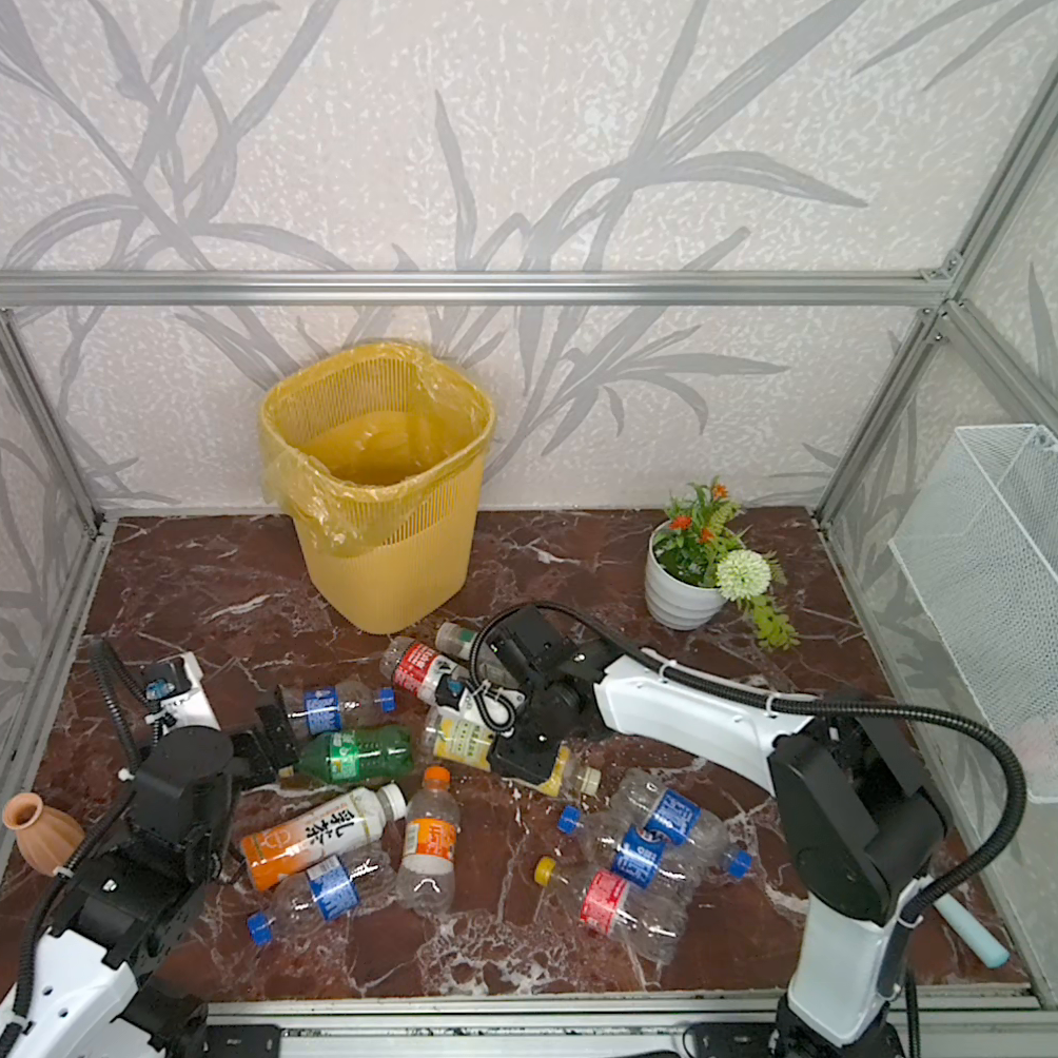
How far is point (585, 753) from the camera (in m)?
0.97
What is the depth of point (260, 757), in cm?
69.1
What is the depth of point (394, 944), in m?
0.83
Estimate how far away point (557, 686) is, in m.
0.70
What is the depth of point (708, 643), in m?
1.08
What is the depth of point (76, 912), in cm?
53.7
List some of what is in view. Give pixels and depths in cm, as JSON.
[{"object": "orange white tea bottle", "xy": [272, 853], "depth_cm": 83.4}, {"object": "white flower pot", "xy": [683, 604], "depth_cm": 102.4}, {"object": "artificial green flowering plant", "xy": [700, 540], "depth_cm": 99.1}]
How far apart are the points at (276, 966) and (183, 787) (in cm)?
37.0
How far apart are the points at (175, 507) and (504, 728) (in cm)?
71.9
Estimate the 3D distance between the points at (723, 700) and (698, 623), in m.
0.53
